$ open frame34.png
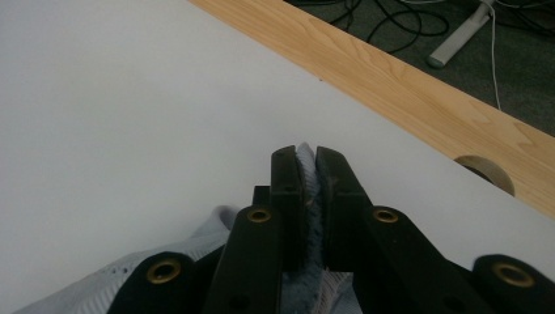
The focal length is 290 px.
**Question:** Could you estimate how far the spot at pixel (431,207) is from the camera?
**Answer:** 197 millimetres from the camera.

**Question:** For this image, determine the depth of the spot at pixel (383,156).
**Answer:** It's 218 millimetres away.

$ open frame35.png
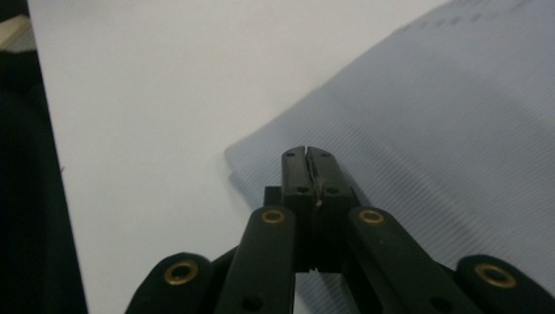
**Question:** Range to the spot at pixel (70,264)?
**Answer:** Maybe 148 millimetres.

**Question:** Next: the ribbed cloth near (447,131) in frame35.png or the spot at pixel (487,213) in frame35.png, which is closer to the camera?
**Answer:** The spot at pixel (487,213) in frame35.png, I think.

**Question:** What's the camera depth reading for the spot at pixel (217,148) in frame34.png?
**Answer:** Maybe 220 millimetres.

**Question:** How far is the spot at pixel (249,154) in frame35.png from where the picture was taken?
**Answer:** Roughly 153 millimetres from the viewpoint.

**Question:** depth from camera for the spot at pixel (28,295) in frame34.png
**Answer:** Around 166 millimetres.

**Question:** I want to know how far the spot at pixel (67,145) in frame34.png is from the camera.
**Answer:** 222 millimetres.

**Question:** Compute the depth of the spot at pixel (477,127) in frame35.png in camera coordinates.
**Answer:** Depth: 117 millimetres.

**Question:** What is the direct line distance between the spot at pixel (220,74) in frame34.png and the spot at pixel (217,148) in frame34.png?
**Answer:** Approximately 82 millimetres.

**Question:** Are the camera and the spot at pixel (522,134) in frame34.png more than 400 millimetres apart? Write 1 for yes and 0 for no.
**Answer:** 0

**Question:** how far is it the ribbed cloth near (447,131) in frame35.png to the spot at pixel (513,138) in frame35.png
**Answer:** I get 22 millimetres.

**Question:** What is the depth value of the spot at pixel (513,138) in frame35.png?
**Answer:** It's 108 millimetres away.

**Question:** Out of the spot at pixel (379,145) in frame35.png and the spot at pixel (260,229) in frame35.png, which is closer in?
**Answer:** Closer: the spot at pixel (260,229) in frame35.png

